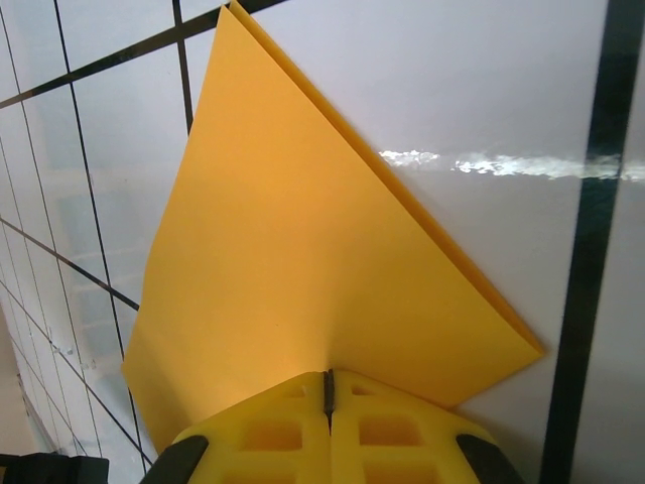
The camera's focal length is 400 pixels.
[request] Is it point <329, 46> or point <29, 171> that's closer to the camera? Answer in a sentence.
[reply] Point <329, 46> sits closer.
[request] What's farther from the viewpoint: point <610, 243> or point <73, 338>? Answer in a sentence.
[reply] Point <73, 338> is deeper.
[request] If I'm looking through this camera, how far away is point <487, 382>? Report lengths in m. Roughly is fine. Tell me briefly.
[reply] 0.07 metres, roughly.
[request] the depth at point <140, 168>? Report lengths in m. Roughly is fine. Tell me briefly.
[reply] Roughly 0.14 metres.
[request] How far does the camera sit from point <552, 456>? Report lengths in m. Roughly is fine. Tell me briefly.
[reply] Somewhere near 0.06 metres.
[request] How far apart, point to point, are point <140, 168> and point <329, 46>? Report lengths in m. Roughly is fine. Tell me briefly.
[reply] 0.10 metres or so.
